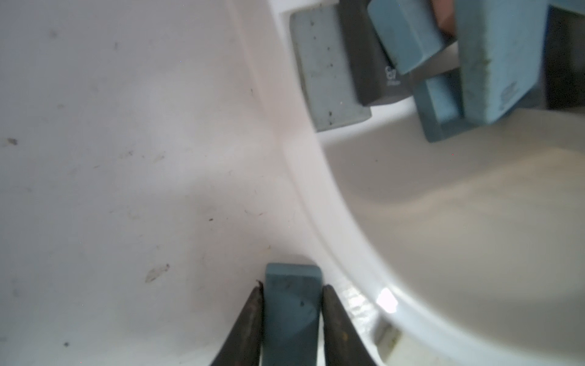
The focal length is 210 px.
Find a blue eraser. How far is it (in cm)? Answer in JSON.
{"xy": [411, 37], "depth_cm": 6.6}
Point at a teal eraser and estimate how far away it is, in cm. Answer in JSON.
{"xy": [293, 284], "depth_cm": 8.7}
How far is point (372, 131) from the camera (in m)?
0.09
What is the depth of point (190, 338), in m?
0.10
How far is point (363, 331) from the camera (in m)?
0.10
